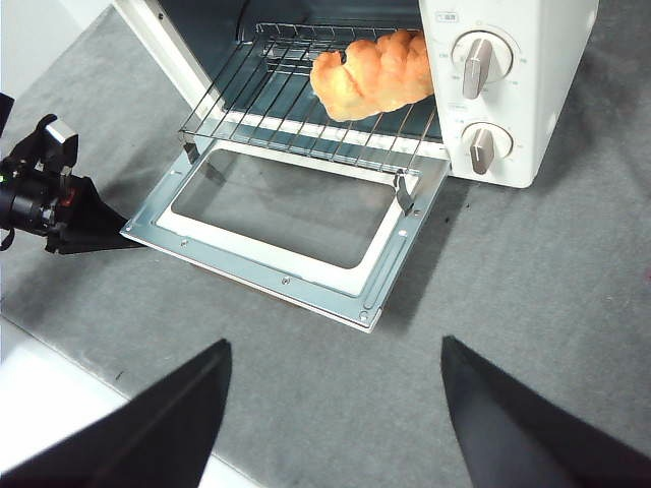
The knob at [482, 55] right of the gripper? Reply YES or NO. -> YES
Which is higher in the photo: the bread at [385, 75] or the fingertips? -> In the photo, the bread at [385, 75] appears higher than the fingertips.
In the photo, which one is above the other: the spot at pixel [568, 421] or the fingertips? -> The fingertips appear above the spot at pixel [568, 421] in the photo.
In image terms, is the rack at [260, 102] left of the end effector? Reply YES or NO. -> YES
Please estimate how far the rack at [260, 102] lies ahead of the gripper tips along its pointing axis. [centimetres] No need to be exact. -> 43 centimetres.
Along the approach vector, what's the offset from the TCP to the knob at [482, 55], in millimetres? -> Approximately 181 millimetres.
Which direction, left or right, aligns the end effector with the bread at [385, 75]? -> Hmm, right.
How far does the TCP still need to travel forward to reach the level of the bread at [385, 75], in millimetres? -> 273 millimetres more.
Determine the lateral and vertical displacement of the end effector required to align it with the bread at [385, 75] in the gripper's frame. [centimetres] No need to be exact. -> Shift 4 centimetres to the right and 6 centimetres up.
